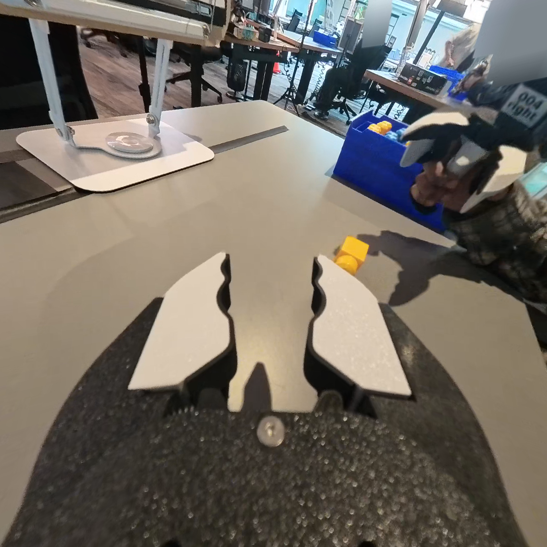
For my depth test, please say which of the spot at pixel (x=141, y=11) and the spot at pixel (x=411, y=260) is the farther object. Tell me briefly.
Looks like the spot at pixel (x=411, y=260).
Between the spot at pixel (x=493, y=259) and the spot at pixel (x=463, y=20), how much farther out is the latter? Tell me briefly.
It's 294.1 centimeters farther away.
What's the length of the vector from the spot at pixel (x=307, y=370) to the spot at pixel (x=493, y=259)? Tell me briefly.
approx 46.6 centimeters
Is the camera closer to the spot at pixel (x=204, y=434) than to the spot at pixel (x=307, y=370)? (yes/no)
Yes.
